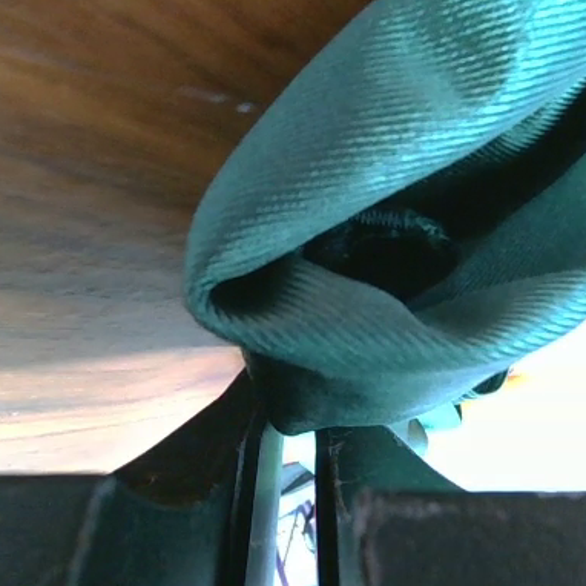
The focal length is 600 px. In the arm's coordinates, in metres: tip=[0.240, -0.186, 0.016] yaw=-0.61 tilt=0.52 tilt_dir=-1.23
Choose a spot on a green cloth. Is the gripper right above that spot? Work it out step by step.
Green cloth: at (571, 37)
Going straight down, the gripper lands at: (287, 327)
Error right in the image ≈ 0.031 m
Error up in the image ≈ 0.099 m
Image right, in the arm's axes = (cos(yaw), sin(yaw)) = (cos(-0.61), sin(-0.61)) = (0.820, -0.573)
Image up, in the arm's axes = (-sin(yaw), cos(yaw)) = (0.573, 0.820)
Move = error right * image right + error up * image up = 0.031 * (0.820, -0.573) + 0.099 * (0.573, 0.820) = (0.082, 0.063) m
Target = tip + move = (0.240, -0.186) + (0.082, 0.063) = (0.322, -0.123) m
Distance to move = sqrt(0.082^2 + 0.063^2) = 0.103 m
Lined up (within 0.02 m)? 0.103 >= 0.02, so no
